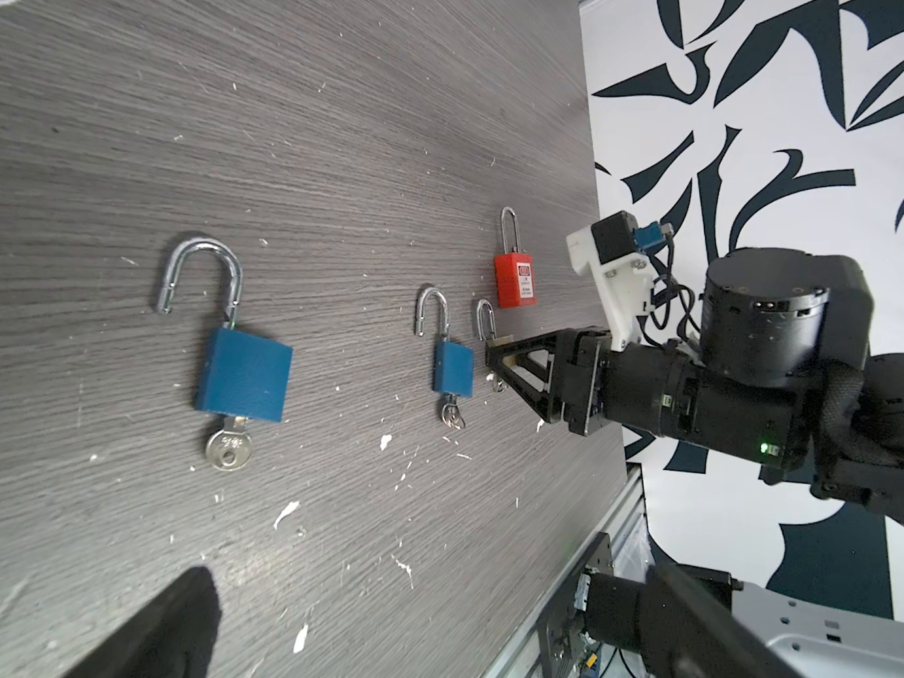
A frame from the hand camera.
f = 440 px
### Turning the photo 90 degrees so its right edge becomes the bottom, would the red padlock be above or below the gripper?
Below.

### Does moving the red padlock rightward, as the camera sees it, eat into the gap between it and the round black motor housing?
Yes.

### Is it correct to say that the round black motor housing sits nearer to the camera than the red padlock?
Yes.

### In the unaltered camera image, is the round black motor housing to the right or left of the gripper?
Right.

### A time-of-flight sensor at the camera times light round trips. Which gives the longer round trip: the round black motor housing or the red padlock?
The red padlock.

